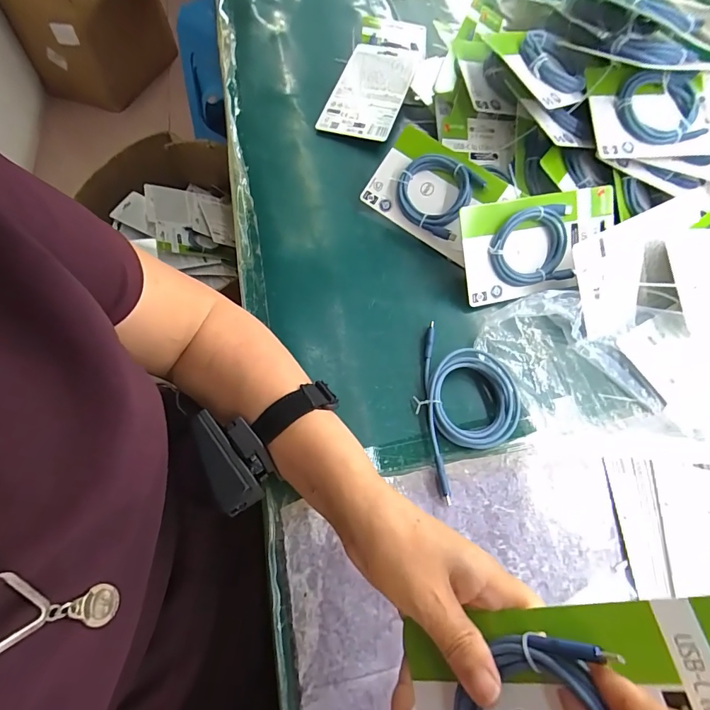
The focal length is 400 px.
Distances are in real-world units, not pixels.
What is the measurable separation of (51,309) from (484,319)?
1.183 feet

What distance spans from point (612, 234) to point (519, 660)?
37.2 cm

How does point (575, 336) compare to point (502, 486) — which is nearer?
point (502, 486)

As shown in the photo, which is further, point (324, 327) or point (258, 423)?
point (324, 327)

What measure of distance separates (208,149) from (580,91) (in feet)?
2.932

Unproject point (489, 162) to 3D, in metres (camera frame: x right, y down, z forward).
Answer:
(0.159, -0.228, 0.469)

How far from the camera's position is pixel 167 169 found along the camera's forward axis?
1.040m

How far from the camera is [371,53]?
0.585 m

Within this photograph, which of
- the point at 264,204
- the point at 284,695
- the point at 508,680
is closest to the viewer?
the point at 508,680

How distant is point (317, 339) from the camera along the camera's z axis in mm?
395

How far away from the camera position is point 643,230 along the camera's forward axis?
1.314ft

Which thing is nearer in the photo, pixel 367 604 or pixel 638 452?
pixel 367 604

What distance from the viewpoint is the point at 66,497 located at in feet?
0.578

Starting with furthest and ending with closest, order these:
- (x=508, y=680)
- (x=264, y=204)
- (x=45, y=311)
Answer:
(x=264, y=204) > (x=508, y=680) > (x=45, y=311)

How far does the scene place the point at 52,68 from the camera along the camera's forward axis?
4.989 feet

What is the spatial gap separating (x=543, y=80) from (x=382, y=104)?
223 mm

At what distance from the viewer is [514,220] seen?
0.396m

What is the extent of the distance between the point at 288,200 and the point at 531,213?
0.920ft

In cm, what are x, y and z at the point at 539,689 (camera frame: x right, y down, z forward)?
(9.2, 16.6, 19.7)

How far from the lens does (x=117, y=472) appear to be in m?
0.192

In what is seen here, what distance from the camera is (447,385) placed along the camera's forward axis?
0.372 m

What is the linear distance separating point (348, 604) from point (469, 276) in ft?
1.039

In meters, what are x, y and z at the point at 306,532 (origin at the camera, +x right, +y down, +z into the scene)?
(-0.038, 0.140, 0.312)
